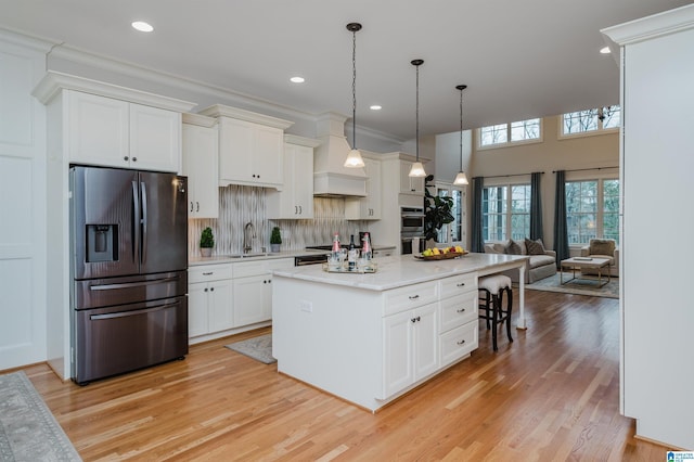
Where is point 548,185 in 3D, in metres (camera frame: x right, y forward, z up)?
(5.31, 10.61, 1.19)

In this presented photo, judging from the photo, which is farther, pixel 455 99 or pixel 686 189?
pixel 455 99

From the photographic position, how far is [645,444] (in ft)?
7.38

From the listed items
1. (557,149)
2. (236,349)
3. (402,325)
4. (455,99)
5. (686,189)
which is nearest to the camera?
(686,189)

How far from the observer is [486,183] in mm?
11727

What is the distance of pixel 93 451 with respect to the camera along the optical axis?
2.19 meters

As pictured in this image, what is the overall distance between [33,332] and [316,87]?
367 centimetres

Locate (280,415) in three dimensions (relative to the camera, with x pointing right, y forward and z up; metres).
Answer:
(-0.43, 2.61, -1.20)

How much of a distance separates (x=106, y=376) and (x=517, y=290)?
254 inches

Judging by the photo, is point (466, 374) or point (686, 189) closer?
point (686, 189)

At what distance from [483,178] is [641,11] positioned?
29.2 feet

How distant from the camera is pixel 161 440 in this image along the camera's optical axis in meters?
2.30

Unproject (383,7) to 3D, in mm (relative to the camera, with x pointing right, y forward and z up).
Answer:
(265, 2936, 1634)

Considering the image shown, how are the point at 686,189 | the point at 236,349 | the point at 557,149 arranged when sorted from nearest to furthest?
the point at 686,189 → the point at 236,349 → the point at 557,149

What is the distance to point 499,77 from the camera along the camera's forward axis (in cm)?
436

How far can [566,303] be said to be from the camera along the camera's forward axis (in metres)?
6.14

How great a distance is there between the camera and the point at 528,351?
387cm

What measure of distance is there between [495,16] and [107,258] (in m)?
3.57

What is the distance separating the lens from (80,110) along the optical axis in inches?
125

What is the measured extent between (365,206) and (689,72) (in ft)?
15.1

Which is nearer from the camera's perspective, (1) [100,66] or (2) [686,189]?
(2) [686,189]

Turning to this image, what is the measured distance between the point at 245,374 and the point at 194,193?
1.97m

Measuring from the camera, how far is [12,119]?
3404 millimetres
